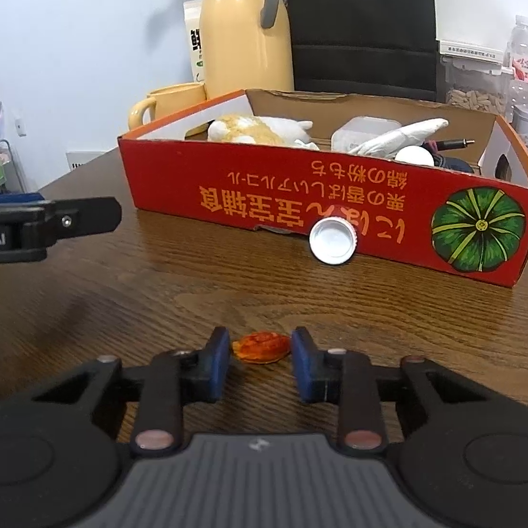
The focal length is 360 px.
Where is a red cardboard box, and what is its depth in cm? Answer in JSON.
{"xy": [307, 199], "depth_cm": 22.7}
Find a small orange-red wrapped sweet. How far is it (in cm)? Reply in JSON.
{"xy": [260, 348], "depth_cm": 15.8}
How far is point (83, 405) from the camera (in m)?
0.063
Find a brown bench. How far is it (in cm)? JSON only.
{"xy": [499, 361], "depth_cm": 14.7}
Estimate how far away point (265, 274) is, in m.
0.226
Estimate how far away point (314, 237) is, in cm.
22.8
